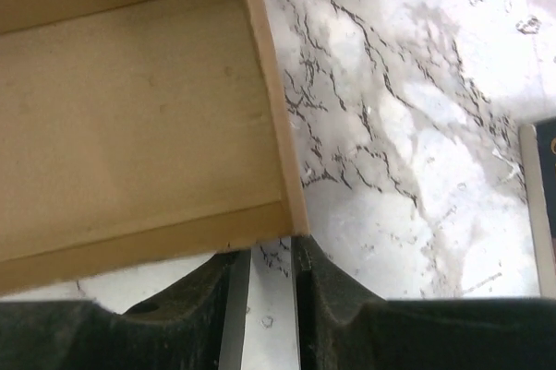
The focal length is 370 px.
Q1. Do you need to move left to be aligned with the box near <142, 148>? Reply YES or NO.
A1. YES

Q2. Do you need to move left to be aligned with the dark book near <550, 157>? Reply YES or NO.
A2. NO

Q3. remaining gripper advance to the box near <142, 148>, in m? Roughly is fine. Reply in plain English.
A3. Ignoring sideways offset, the box near <142, 148> is ahead of the fingertips along the gripper's pointing direction by 0.03 metres.

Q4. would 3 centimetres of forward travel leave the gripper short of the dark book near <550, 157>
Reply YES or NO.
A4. NO

